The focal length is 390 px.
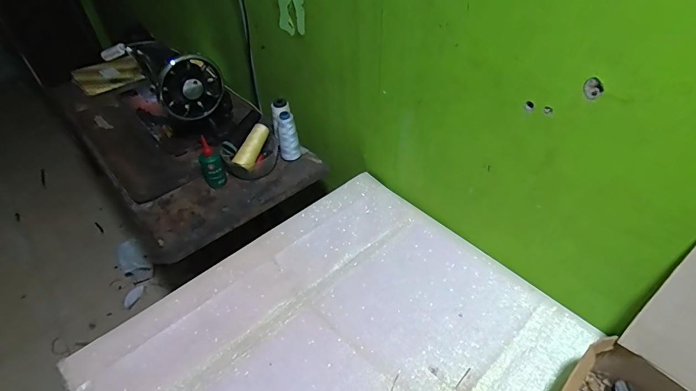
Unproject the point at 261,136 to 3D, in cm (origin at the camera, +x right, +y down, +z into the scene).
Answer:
(-18.6, -12.8, 84.0)

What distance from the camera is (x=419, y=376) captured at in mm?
542

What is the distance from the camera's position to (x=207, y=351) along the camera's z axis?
1.898 ft

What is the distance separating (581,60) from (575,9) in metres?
0.053

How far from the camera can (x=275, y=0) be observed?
2.629 feet

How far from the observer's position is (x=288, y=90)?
2.888ft

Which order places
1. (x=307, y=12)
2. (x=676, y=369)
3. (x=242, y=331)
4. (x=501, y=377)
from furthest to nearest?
(x=307, y=12) → (x=242, y=331) → (x=501, y=377) → (x=676, y=369)

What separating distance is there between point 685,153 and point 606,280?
0.219 m

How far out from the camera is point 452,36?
52.4cm

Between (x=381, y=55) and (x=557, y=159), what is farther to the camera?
(x=381, y=55)

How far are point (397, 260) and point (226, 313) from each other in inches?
11.62

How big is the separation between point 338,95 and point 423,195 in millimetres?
266

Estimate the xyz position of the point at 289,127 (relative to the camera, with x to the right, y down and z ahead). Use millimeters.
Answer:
(-124, -143, 828)

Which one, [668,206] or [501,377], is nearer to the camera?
[668,206]

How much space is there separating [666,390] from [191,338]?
0.613 metres

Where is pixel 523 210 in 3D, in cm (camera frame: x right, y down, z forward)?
(26.4, 2.2, 58.6)

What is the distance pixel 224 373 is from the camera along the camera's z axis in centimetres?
55.8

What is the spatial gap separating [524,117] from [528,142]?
1.43 inches

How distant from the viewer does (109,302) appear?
1469 mm

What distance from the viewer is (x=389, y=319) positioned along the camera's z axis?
0.604 meters

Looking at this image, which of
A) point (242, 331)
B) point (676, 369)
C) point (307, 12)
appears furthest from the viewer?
point (307, 12)

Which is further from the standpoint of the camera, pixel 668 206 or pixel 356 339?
pixel 356 339

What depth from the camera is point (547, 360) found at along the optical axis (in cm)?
54.6
